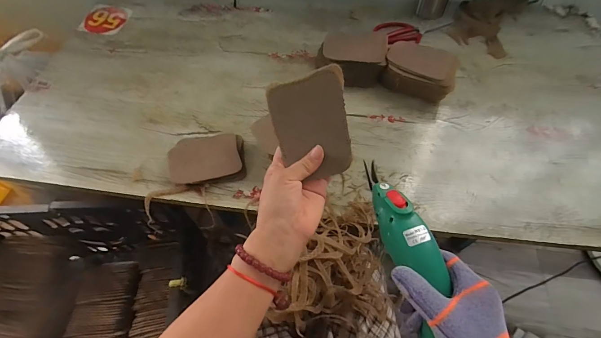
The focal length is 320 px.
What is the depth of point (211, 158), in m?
0.518
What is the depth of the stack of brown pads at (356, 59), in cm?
63.7
